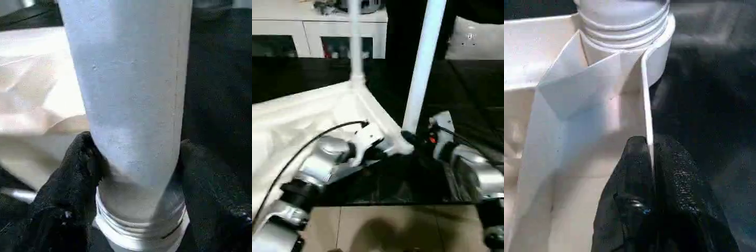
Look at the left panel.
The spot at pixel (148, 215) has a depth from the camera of 4 in.
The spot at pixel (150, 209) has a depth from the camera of 4 in.
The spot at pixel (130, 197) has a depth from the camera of 4 in.
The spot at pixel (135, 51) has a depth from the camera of 2 in.
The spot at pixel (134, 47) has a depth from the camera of 2 in.
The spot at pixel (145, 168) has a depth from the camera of 3 in.
